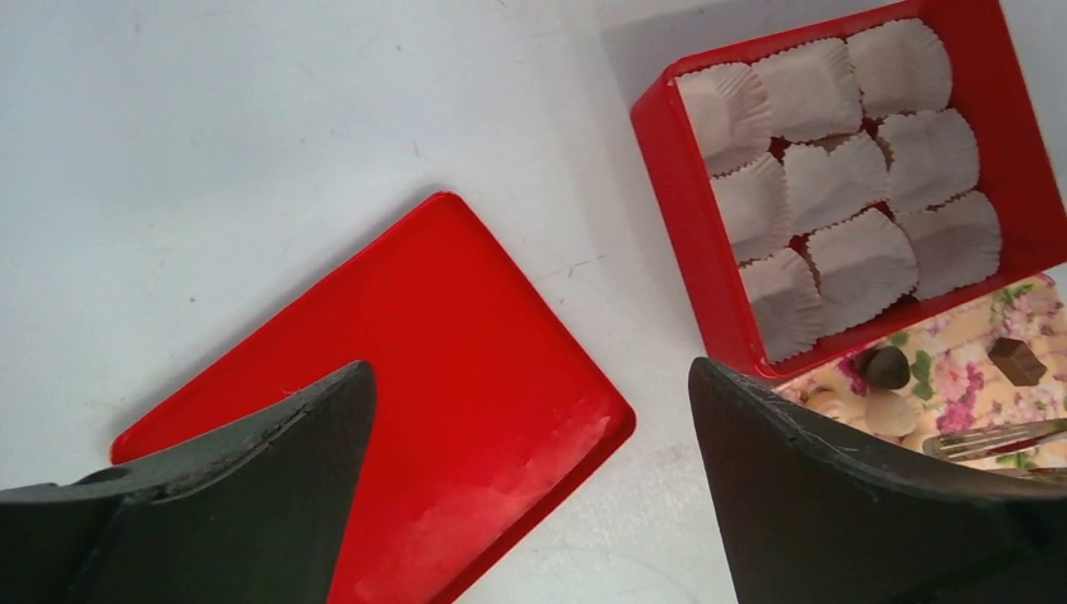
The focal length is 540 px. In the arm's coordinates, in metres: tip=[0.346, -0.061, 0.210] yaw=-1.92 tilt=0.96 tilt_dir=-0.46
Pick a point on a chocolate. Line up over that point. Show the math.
Chocolate: pixel (1013, 357)
Where the gripper would land: (481, 351)
Error right in the picture ≈ 0.396 m
Error up in the picture ≈ -0.007 m
Picture right, in the arm's axes = (cos(yaw), sin(yaw)) = (cos(-1.92), sin(-1.92)) = (-0.342, -0.940)
Picture up, in the arm's axes = (-sin(yaw), cos(yaw)) = (0.940, -0.342)
Move = error right · picture right + error up · picture up = 0.396 · (-0.342, -0.940) + (-0.007) · (0.940, -0.342) = (-0.142, -0.370) m
Goal = tip + move = (0.346, -0.061) + (-0.142, -0.370) = (0.204, -0.431) m
Distance to move = √((-0.142)² + (-0.370)²) = 0.396 m
Lined up before the move (within 0.02 m)? 0.396 ≥ 0.02, so no
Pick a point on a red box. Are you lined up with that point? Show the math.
Red box: pixel (990, 100)
Where the gripper would land: (481, 351)
Error right in the picture ≈ 0.357 m
Error up in the picture ≈ 0.178 m
Picture right, in the arm's axes = (cos(yaw), sin(yaw)) = (cos(-1.92), sin(-1.92)) = (-0.342, -0.940)
Picture up, in the arm's axes = (-sin(yaw), cos(yaw)) = (0.940, -0.342)
Move = error right · picture right + error up · picture up = 0.357 · (-0.342, -0.940) + 0.178 · (0.940, -0.342) = (0.045, -0.396) m
Goal = tip + move = (0.346, -0.061) + (0.045, -0.396) = (0.391, -0.457) m
Distance to move = √(0.045² + (-0.396)²) = 0.399 m
Lined up (within 0.02 m)? 0.399 ≥ 0.02, so no
